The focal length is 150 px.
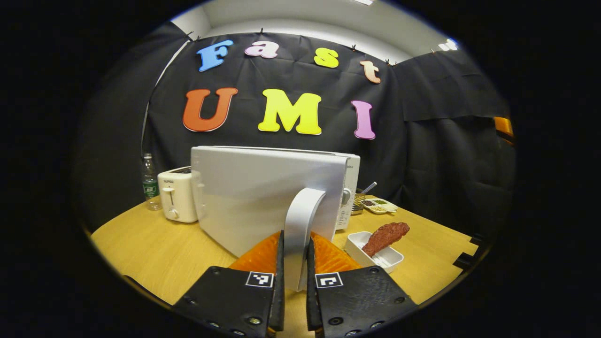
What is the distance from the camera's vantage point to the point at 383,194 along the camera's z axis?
92.4cm

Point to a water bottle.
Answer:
(149, 183)

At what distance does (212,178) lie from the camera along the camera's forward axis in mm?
212

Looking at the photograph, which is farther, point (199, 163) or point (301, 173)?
point (199, 163)

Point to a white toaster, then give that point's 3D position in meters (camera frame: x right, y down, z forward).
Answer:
[176,194], at (-0.326, 0.074, 0.298)

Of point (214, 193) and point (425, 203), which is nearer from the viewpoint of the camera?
point (214, 193)

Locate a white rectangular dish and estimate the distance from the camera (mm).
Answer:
(389, 259), 214 mm

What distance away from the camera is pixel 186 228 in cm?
30.2

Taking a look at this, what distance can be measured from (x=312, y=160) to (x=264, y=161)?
5.3 cm

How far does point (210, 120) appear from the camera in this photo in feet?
2.14

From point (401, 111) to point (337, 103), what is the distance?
0.60 metres

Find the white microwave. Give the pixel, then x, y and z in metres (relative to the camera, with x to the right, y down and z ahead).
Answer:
[350,187], at (0.131, 0.050, 0.363)

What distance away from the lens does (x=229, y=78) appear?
0.65 meters

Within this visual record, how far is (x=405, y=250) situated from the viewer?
0.27 m

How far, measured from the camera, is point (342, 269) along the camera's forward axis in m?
0.08

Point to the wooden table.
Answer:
(155,249)

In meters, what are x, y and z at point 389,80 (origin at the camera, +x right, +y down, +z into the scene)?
(0.787, -0.878, 0.888)

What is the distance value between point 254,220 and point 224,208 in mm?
69

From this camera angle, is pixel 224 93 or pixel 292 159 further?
pixel 224 93

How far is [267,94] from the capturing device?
719mm

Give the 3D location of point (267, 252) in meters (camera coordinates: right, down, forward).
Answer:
(-0.024, 0.072, 0.099)

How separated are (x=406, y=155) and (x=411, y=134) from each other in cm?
19.5
